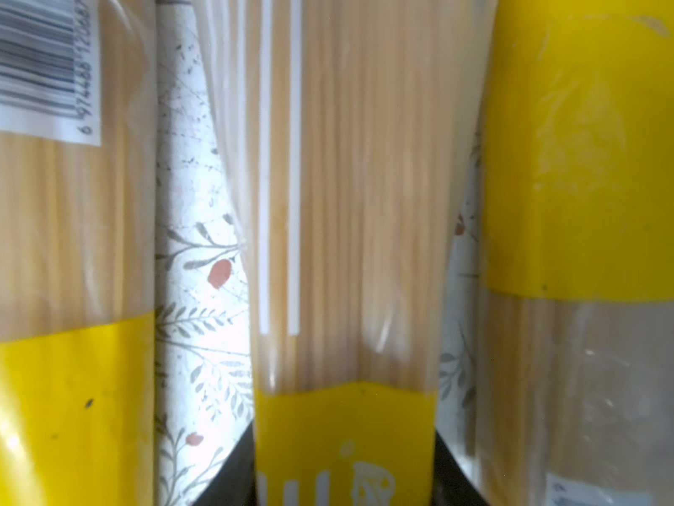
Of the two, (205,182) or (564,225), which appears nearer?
(564,225)

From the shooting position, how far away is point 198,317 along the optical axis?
10.5 cm

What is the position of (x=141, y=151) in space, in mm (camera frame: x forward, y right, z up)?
(87, -60, 29)

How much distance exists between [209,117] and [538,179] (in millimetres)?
105

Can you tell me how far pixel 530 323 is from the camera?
7.8 cm

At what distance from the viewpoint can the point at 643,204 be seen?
0.227 feet

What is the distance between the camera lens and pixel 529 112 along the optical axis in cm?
7.6

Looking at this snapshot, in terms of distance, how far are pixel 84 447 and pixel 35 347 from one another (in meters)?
0.03

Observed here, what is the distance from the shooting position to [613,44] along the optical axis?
0.224ft

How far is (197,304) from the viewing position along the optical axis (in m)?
0.10

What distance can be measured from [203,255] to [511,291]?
10.1 centimetres

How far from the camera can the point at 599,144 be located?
0.07 meters

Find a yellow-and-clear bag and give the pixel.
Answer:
(346, 219)

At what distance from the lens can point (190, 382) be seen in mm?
107

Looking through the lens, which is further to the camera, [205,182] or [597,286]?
[205,182]

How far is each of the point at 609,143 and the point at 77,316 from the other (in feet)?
0.47

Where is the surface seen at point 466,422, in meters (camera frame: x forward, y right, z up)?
(0.106, 0.048, -0.059)
